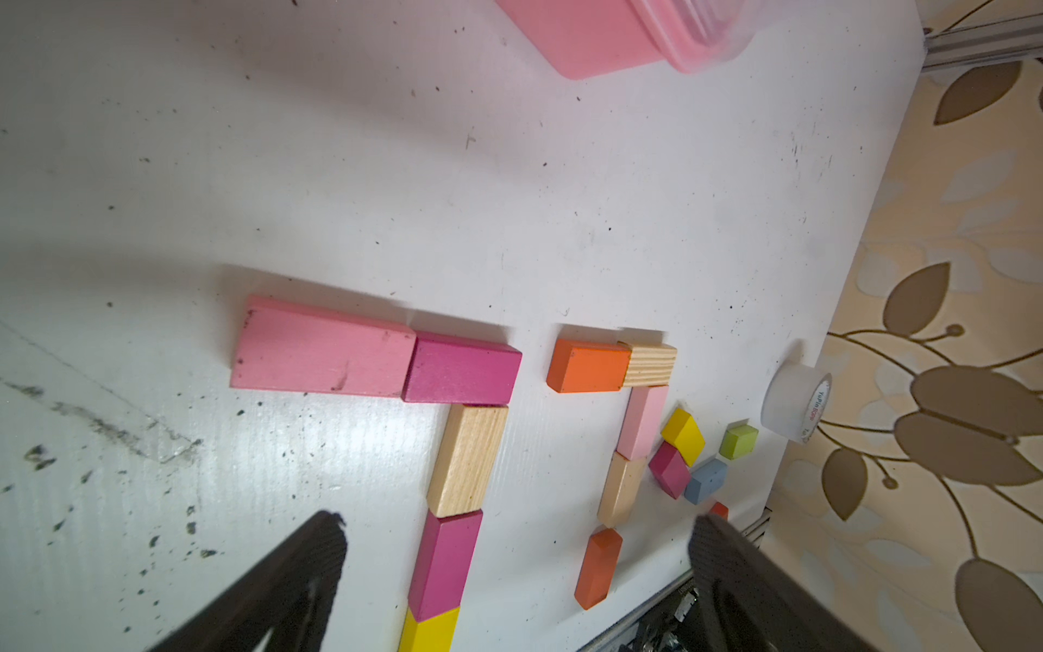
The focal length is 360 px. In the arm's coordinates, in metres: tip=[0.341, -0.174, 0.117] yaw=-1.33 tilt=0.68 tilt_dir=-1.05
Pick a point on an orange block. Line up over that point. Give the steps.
Orange block: pixel (588, 365)
Where the gripper would land: (400, 400)
Gap right in the image: about 0.119 m
Gap up in the image: about -0.014 m (measured parallel to the ground, though from here the point appears above the landing spot)
Image right, in the arm's axes = (cos(yaw), sin(yaw)) = (cos(-1.33), sin(-1.33)) = (0.238, -0.971)
Image up, in the arm's axes = (-sin(yaw), cos(yaw)) = (0.971, 0.238)
Move = gap right * image right + gap up * image up = 0.119 * (0.238, -0.971) + (-0.014) * (0.971, 0.238) = (0.015, -0.119) m
Target = tip + move = (0.341, -0.174) + (0.015, -0.119) = (0.356, -0.293) m
Length of the move = sqrt(0.015^2 + (-0.119)^2) = 0.120 m
Lined up before moving (within 0.02 m)? 0.120 >= 0.02, so no
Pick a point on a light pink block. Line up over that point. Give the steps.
Light pink block: pixel (642, 419)
Where the gripper would land: (400, 400)
Gap right in the image: about 0.187 m
Gap up in the image: about -0.075 m
Image right, in the arm's axes = (cos(yaw), sin(yaw)) = (cos(-1.33), sin(-1.33)) = (0.238, -0.971)
Image up, in the arm's axes = (-sin(yaw), cos(yaw)) = (0.971, 0.238)
Move = gap right * image right + gap up * image up = 0.187 * (0.238, -0.971) + (-0.075) * (0.971, 0.238) = (-0.028, -0.199) m
Target = tip + move = (0.341, -0.174) + (-0.028, -0.199) = (0.313, -0.373) m
Length of the move = sqrt((-0.028)^2 + (-0.199)^2) = 0.201 m
Lined up before moving (within 0.02 m)? 0.201 >= 0.02, so no
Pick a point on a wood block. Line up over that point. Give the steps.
Wood block: pixel (469, 449)
Where the gripper would land: (400, 400)
Gap right in the image: about 0.034 m
Gap up in the image: about -0.038 m
Image right, in the arm's axes = (cos(yaw), sin(yaw)) = (cos(-1.33), sin(-1.33)) = (0.238, -0.971)
Image up, in the arm's axes = (-sin(yaw), cos(yaw)) = (0.971, 0.238)
Move = gap right * image right + gap up * image up = 0.034 * (0.238, -0.971) + (-0.038) * (0.971, 0.238) = (-0.029, -0.042) m
Target = tip + move = (0.341, -0.174) + (-0.029, -0.042) = (0.312, -0.216) m
Length of the move = sqrt((-0.029)^2 + (-0.042)^2) = 0.051 m
Lined up before moving (within 0.02 m)? 0.051 >= 0.02, so no
